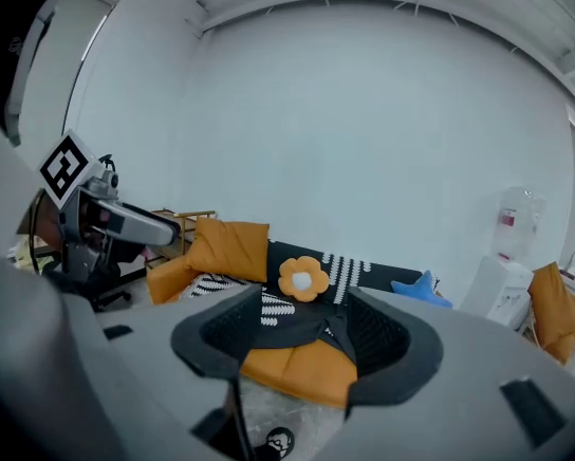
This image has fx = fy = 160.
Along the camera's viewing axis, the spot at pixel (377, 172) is 31 inches out.
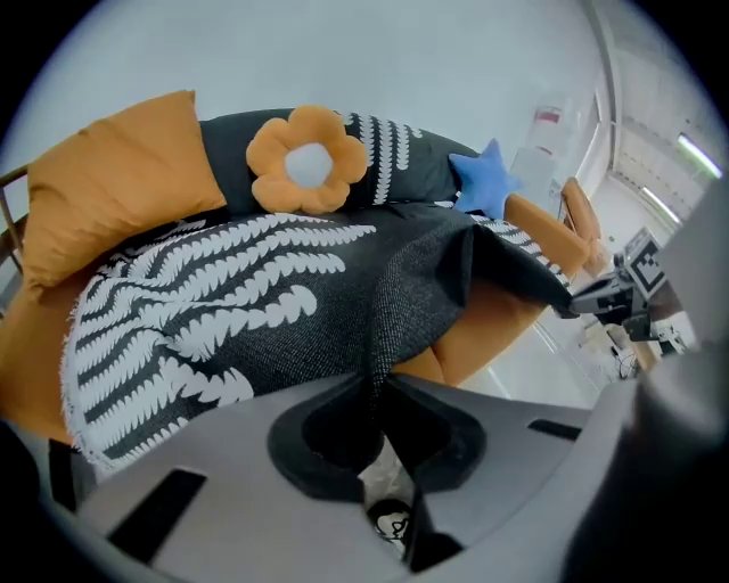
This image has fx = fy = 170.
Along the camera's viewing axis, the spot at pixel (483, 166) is 21 inches out.
